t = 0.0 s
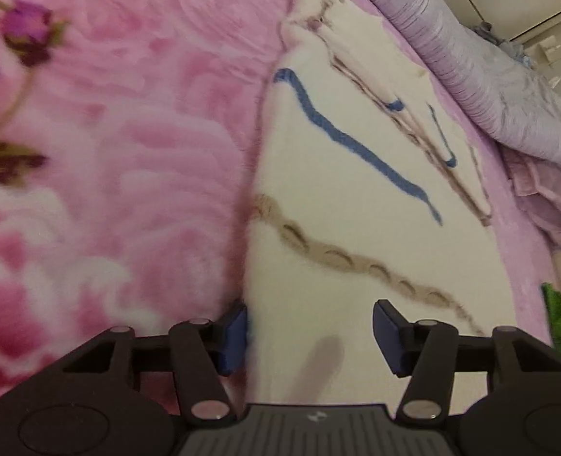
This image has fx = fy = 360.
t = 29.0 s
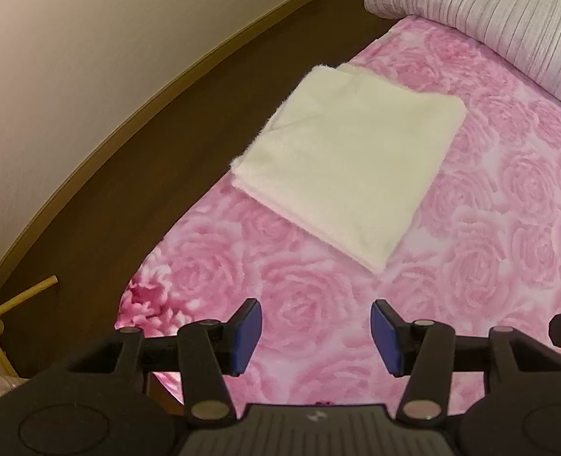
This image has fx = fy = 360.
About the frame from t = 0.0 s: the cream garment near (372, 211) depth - 0.246m.
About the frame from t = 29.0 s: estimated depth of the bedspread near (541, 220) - 0.457m.
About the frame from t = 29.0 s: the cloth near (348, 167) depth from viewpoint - 0.496m.
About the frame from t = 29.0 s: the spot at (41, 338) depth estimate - 1.104m.
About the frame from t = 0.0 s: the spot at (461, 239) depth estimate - 0.369m.
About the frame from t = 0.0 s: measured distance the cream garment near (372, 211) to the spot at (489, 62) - 1.102m.
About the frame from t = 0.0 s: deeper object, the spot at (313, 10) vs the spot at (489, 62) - The spot at (489, 62).
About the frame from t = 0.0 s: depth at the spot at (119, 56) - 0.159m.
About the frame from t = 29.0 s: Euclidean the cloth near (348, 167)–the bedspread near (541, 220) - 0.327m.
